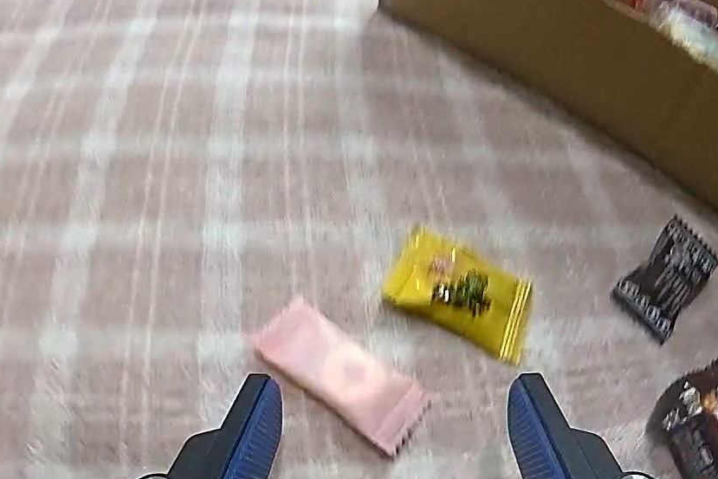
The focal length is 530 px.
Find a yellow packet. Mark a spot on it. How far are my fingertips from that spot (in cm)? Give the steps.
Where the fingertips would meet: pixel (395, 387), depth: about 13.1 cm
Yellow packet: pixel (441, 280), depth: about 16.1 cm
Ahead = object depth - fingertip depth = 16.1 - 13.1 = 3.0 cm
Right of the fingertips: about 1.4 cm
Down from the fingertips: about -2.5 cm
Distance = sqrt(ahead^2 + right^2 + down^2) = sqrt(3.0^2 + 1.4^2 + (-2.5)^2) = 4.1 cm
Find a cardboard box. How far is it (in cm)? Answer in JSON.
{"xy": [552, 18], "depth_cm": 20.2}
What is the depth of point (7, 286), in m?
0.13
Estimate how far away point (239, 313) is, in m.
0.15
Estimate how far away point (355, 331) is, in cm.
15.5
